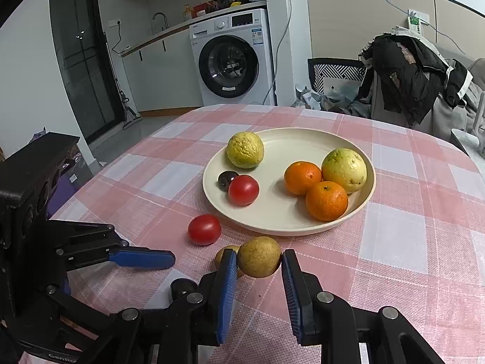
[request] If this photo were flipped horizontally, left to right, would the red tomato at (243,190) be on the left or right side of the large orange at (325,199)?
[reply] Right
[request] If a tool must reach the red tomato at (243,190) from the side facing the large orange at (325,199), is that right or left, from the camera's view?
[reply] Right
